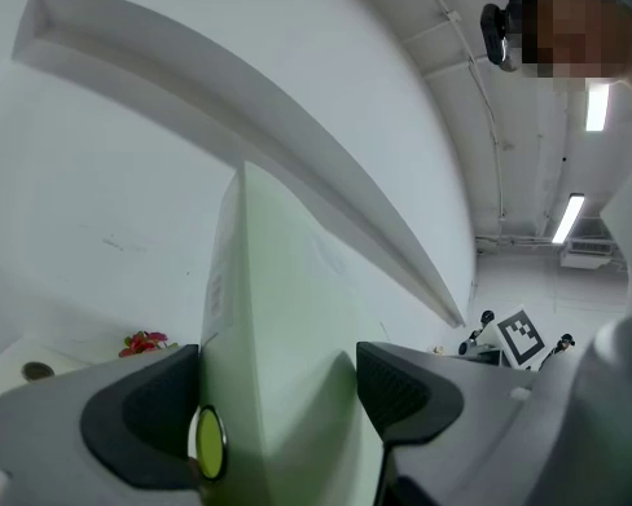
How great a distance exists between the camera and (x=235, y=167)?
467 millimetres

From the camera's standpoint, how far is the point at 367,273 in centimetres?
90.3

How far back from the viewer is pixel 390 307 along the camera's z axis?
42.97 inches

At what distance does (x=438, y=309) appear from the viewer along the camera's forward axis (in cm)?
196.5

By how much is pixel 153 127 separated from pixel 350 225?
73.4 centimetres

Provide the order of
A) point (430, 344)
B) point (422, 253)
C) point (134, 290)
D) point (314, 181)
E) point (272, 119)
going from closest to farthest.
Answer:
point (134, 290), point (272, 119), point (314, 181), point (422, 253), point (430, 344)

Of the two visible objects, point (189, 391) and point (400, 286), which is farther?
point (400, 286)

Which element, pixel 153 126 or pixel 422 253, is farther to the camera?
pixel 422 253

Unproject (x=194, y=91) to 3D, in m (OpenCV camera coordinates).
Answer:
(-0.304, -0.438, 0.366)

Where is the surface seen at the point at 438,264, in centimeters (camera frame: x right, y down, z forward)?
(79.0, 7.4, 118.9)

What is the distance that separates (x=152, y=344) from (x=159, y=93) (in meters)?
0.591

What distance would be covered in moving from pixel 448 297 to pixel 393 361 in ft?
7.129

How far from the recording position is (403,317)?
49.05 inches

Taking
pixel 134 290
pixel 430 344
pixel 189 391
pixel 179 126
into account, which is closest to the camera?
pixel 189 391

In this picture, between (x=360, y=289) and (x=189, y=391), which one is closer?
(x=189, y=391)

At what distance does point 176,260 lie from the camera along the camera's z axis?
37.4 centimetres

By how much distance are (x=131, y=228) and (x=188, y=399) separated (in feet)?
1.419

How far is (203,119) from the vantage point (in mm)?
397

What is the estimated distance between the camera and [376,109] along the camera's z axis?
640 millimetres

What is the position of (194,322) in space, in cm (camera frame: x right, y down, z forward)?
(-28.7, 17.2, 39.9)

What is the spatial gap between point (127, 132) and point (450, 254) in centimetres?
191.5

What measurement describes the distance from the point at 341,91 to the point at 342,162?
0.226m

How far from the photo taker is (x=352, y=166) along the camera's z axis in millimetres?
571
